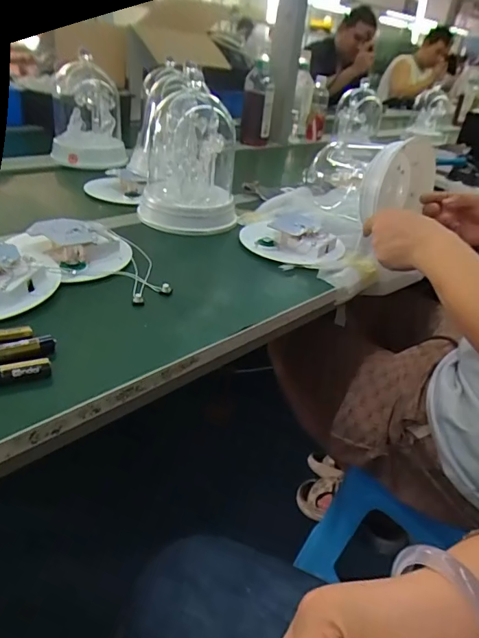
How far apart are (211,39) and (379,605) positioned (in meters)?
1.480

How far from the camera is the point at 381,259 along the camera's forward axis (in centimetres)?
57.8

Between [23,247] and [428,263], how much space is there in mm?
464

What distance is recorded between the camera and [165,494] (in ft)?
3.435

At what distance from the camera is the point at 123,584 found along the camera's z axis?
1.007 m

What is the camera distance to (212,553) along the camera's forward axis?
1.337 ft

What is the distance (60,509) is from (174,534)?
0.857ft

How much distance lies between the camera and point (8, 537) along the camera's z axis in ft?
3.187

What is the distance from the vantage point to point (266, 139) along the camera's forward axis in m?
1.247

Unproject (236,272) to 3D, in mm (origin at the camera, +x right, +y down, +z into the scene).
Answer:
(-4, -62, 608)

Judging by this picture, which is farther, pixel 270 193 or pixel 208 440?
pixel 208 440

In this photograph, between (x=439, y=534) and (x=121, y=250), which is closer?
(x=121, y=250)

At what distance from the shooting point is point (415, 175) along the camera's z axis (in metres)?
0.716

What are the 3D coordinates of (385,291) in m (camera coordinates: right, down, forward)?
(0.214, -0.041, 0.672)

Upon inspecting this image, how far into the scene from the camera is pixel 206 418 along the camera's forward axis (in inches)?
41.39

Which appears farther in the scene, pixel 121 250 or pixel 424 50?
pixel 424 50

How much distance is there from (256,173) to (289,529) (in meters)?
0.936

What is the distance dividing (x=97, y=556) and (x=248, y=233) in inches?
32.10

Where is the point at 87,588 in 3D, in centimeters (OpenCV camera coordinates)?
(-33.0, 58.6, 99.0)

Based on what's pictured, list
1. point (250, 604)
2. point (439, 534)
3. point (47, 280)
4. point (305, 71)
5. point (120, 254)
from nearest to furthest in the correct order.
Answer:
point (250, 604)
point (47, 280)
point (120, 254)
point (439, 534)
point (305, 71)

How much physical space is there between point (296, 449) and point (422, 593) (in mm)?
866

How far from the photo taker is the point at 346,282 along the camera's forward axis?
57.9 centimetres

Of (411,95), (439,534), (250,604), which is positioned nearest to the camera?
(250,604)
